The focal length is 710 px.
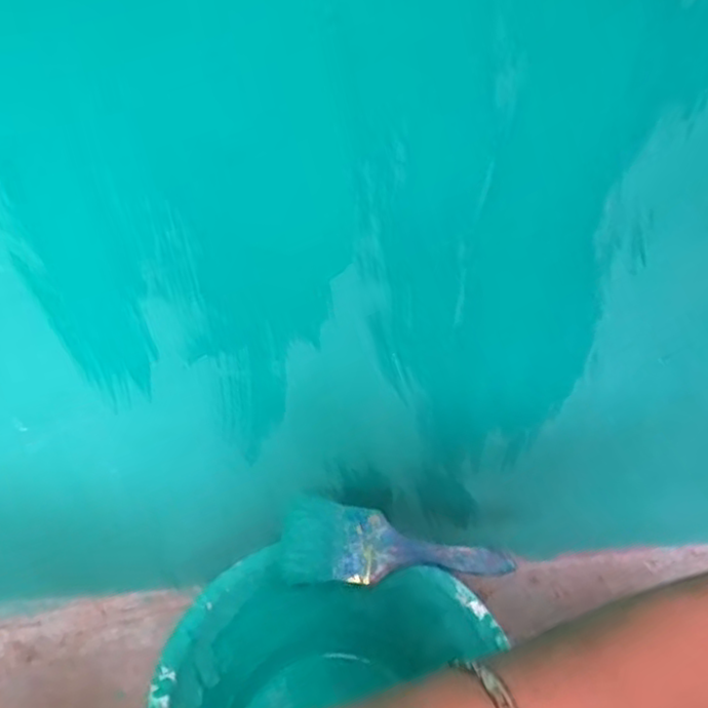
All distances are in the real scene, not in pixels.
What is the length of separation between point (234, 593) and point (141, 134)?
0.340m

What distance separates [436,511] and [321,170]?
365 mm

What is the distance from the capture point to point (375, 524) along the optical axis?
0.556m

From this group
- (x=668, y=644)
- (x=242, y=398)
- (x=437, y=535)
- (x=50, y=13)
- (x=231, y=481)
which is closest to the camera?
(x=668, y=644)

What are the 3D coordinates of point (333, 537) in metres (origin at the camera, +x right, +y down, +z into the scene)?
(-0.015, 0.141, 0.553)

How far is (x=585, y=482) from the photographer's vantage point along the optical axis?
2.079 feet

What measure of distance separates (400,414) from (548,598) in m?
0.302

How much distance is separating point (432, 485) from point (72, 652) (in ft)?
1.163

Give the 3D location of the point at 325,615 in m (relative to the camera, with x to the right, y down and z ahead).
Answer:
(-0.023, 0.214, 0.591)

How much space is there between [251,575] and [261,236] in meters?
0.271

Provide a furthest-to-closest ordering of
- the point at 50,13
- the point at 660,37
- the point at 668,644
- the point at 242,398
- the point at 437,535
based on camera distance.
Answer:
the point at 437,535, the point at 242,398, the point at 660,37, the point at 50,13, the point at 668,644

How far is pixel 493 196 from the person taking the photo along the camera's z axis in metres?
0.402

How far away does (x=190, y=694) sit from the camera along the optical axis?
514 millimetres

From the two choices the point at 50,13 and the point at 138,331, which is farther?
the point at 138,331

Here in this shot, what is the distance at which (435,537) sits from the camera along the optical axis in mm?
656

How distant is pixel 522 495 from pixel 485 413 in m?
0.125

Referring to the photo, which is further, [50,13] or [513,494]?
[513,494]

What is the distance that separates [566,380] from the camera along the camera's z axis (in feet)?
1.761

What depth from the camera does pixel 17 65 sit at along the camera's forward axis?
33.0cm

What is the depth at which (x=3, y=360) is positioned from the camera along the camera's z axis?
0.449 m

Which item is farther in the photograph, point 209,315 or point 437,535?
point 437,535

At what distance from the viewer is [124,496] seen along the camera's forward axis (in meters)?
0.581

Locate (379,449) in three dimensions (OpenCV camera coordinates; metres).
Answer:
(0.020, 0.075, 0.563)
